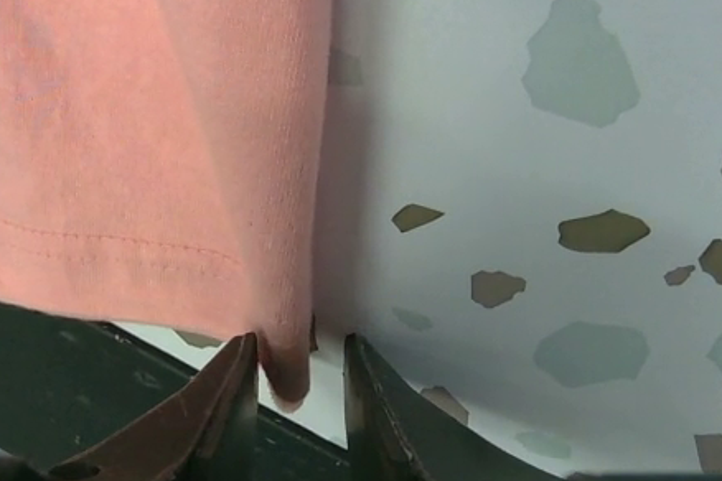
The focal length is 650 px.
Which direction, left or right, aligns the end effector with the cloth at [51, 68]?
Answer:
Left.
Along the approach vector, what's the offset from the TCP to the cloth at [51, 68]? I need it in inches.
Answer:
Roughly 1.2 inches ahead of the tips.
